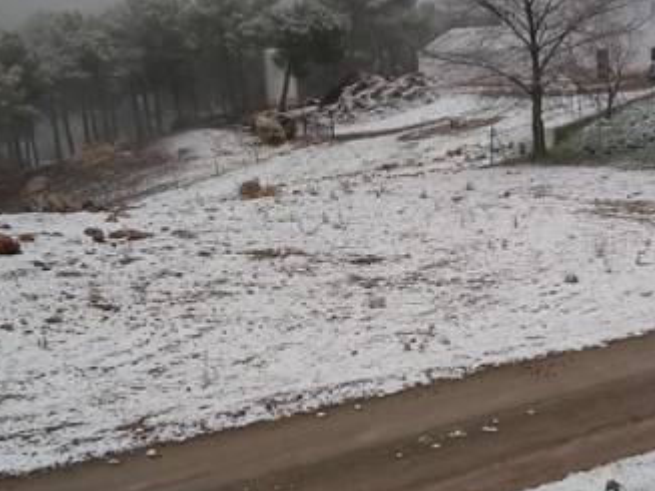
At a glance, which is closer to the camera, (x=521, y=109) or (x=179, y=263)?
(x=179, y=263)

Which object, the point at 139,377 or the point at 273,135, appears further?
the point at 273,135

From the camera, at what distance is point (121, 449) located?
41.9ft

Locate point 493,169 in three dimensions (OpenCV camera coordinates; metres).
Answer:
(6.09, -2.80, 33.11)

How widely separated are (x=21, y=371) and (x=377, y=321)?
583 centimetres

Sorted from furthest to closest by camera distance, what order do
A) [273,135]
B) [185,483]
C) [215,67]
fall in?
[215,67] → [273,135] → [185,483]

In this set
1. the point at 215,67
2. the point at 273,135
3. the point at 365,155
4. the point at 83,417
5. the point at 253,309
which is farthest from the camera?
the point at 215,67

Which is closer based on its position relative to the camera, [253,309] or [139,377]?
[139,377]

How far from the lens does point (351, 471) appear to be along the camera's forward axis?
11.3m

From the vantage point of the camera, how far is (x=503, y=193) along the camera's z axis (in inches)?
1109

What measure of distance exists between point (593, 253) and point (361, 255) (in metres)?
5.44

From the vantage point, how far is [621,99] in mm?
41748

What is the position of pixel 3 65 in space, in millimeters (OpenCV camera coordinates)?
(-20317, -11589, 63521)

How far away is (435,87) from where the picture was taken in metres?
59.3

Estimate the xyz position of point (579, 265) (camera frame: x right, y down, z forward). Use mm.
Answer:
(5450, 436, 19280)

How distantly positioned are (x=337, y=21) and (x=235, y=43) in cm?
769

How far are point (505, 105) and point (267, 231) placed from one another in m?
27.1

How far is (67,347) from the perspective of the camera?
16.5m

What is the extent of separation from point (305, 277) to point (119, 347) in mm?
4787

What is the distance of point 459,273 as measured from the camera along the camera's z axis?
1971 cm

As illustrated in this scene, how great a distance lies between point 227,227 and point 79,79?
1809 inches

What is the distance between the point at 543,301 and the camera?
1715 cm

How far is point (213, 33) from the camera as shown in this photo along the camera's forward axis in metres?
67.3
